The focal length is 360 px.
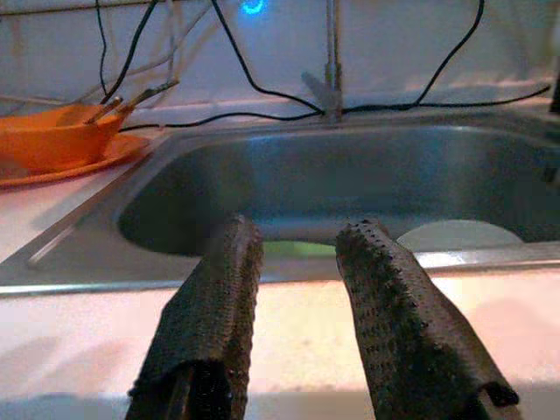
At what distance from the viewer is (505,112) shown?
53.3 centimetres

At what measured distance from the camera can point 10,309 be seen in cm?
20.1

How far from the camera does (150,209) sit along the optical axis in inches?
15.00

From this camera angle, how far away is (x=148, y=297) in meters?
0.198

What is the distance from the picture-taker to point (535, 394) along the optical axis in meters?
0.126

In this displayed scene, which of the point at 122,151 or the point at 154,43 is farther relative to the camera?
the point at 154,43

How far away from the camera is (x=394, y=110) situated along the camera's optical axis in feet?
1.959

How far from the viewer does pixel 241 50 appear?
0.567 metres

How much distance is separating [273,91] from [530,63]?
421mm

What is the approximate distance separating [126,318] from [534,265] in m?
0.219

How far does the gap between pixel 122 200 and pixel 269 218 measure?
0.275m

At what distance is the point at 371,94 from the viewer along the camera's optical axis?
0.599 metres

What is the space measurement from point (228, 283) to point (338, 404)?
0.300ft

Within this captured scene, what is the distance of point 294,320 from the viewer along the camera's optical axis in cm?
17.0

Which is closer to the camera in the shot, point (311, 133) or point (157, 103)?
point (311, 133)

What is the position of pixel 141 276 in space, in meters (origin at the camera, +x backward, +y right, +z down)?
(-0.217, -0.085, 0.045)

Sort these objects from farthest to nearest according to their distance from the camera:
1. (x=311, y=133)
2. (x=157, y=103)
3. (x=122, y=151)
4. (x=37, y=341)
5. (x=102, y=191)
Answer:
1. (x=157, y=103)
2. (x=311, y=133)
3. (x=122, y=151)
4. (x=102, y=191)
5. (x=37, y=341)

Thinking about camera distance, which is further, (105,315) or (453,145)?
(453,145)

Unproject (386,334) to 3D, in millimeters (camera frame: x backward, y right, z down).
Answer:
(-70, 22, 26)

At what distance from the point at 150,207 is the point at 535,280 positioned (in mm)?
342

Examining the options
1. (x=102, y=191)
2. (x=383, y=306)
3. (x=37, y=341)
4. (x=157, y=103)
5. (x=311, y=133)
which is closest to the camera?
(x=383, y=306)

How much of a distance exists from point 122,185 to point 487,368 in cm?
38.5

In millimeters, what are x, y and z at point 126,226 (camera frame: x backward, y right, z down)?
(-323, -140, 21)
